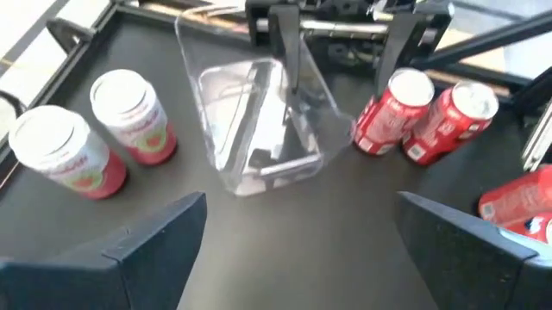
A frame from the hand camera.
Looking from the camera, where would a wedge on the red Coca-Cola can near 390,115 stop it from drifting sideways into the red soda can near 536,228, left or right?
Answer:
right
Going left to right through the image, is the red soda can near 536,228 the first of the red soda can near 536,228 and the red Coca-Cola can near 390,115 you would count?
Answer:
no
